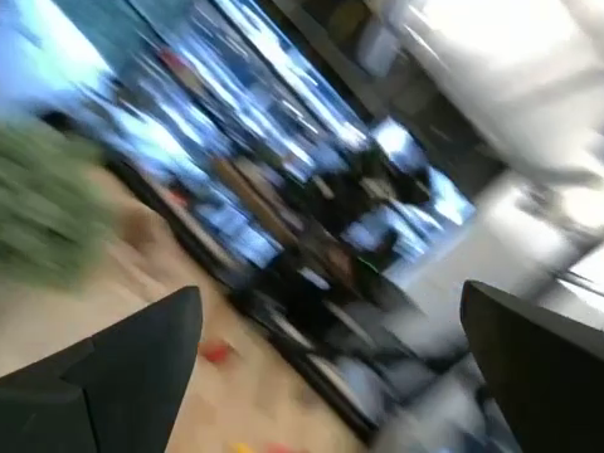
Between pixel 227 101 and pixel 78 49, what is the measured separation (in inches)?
59.29

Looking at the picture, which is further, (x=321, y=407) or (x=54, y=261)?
(x=321, y=407)

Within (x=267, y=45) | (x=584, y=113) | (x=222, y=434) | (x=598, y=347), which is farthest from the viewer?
(x=267, y=45)

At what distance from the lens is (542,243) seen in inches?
174.81

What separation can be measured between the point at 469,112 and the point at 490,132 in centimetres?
29.6

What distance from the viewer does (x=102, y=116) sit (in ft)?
12.544

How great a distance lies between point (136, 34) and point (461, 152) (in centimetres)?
364.3

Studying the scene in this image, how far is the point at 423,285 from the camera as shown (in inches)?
179.36

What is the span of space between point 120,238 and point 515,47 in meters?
3.662

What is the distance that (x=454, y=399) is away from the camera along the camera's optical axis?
0.900m

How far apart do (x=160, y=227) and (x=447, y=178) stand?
4357 millimetres

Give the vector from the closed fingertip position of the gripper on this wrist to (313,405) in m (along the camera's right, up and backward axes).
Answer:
(0.014, -0.302, -0.618)

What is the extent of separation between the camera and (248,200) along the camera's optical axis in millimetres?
2317

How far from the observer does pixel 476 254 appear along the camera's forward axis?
14.845 ft

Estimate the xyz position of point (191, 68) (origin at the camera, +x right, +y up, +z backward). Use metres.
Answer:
(-1.148, 1.641, -4.215)

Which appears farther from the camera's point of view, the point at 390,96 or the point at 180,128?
the point at 390,96

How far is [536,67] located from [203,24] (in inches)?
124.63

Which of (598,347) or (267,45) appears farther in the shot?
(267,45)

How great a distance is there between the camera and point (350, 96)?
14.488 feet

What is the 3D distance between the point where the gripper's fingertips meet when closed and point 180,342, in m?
0.040

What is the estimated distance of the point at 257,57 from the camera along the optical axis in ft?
14.185

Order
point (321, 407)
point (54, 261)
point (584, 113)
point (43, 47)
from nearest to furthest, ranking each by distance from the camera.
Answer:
point (54, 261)
point (321, 407)
point (584, 113)
point (43, 47)

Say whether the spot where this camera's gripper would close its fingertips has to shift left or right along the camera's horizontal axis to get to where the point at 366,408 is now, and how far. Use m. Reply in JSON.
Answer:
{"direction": "right", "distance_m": 0.129}

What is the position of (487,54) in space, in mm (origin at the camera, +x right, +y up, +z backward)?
(1600, 1482, -3550)

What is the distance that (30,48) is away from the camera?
356.7 cm

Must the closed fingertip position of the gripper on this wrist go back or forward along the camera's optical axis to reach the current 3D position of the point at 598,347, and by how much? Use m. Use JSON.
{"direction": "back", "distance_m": 0.041}

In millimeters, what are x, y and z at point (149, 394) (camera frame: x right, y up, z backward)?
(-29, -32, -76)
